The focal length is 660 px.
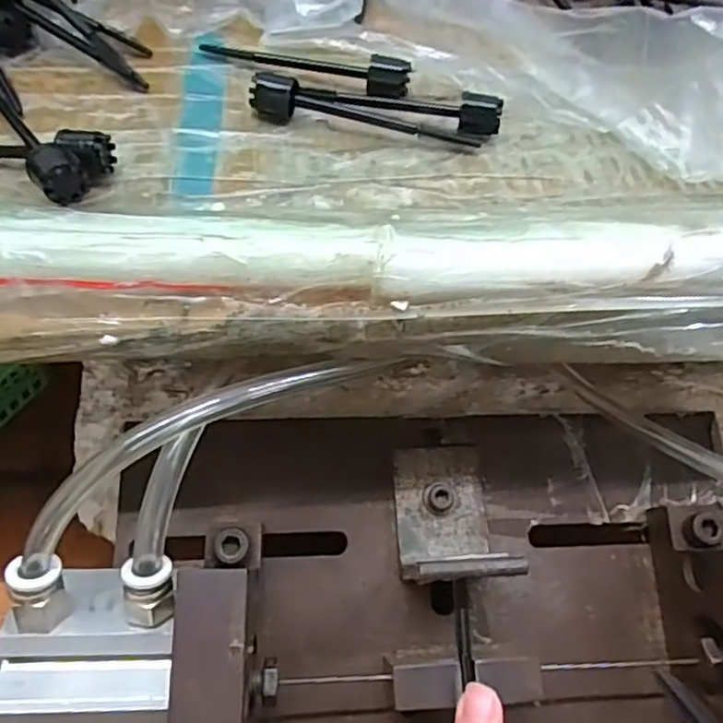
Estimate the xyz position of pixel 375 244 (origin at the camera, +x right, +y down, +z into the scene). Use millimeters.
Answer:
(4, -34, 193)

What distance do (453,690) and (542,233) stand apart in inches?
5.91

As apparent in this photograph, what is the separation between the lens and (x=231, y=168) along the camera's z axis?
236 mm

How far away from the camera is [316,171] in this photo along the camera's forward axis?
24.0 centimetres

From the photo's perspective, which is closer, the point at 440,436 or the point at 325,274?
the point at 325,274

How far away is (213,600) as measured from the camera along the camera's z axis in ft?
0.60

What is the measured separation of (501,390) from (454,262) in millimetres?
116

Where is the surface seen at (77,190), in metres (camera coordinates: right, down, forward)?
(-0.090, -0.054, 0.210)

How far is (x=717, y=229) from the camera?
0.21 meters

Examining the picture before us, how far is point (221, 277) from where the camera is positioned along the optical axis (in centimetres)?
19.1

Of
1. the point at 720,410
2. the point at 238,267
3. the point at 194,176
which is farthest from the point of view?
the point at 720,410

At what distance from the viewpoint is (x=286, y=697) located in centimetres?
24.1

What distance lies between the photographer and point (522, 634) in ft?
0.83

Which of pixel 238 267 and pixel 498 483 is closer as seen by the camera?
pixel 238 267

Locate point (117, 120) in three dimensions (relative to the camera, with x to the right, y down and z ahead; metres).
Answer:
(-0.091, -0.090, 0.248)

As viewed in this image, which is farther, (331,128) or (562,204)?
(331,128)

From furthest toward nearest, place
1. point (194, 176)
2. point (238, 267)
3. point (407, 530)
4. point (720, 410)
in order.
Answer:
point (720, 410) → point (407, 530) → point (194, 176) → point (238, 267)

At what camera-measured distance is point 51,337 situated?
0.626ft

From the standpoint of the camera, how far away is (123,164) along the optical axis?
23.3 centimetres

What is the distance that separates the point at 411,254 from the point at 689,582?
0.525 ft

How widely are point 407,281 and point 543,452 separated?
11.9 cm

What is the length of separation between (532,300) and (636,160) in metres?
0.10

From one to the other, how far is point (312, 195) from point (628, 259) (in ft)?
0.34
